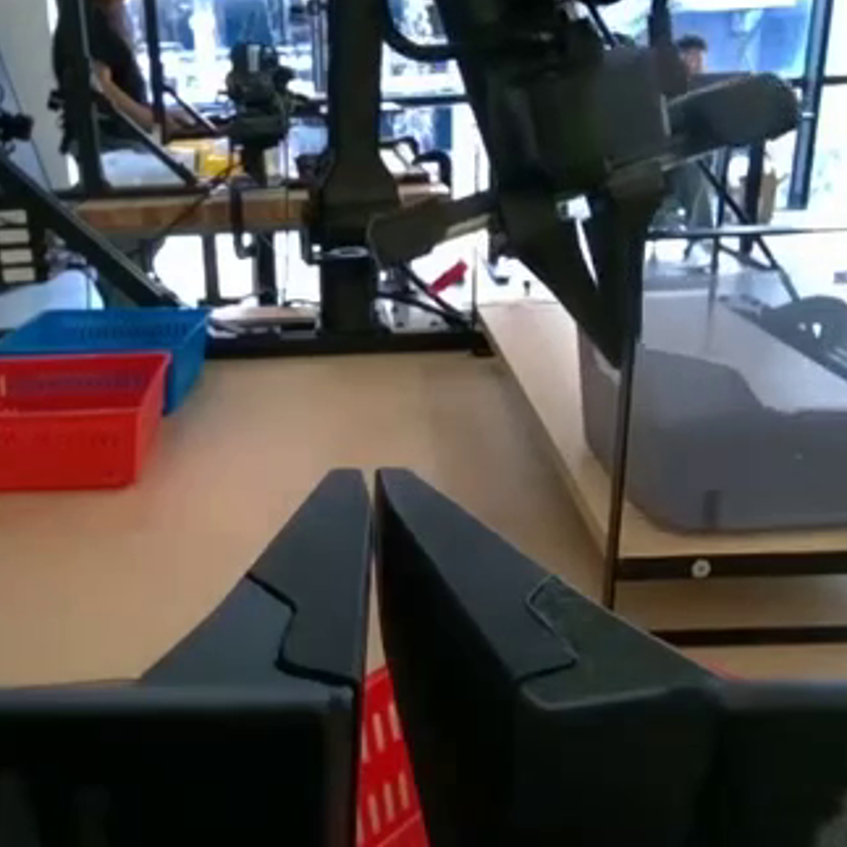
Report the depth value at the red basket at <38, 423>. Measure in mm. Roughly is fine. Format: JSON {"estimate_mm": 520}
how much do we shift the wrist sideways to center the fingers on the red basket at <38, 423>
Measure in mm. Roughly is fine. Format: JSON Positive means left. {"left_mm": 176}
